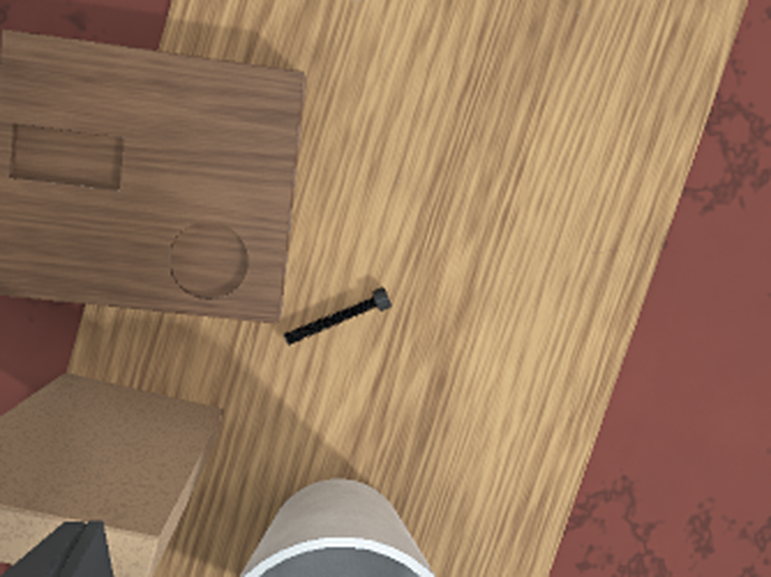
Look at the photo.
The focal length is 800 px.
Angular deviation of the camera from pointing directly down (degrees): 8
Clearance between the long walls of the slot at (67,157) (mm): 19
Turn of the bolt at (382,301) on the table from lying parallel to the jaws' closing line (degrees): 23
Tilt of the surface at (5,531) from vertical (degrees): 90
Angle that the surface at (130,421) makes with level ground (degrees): 90
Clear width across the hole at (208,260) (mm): 29
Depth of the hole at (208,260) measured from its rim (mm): 4
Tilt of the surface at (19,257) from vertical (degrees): 90
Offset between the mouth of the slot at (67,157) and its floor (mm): 4
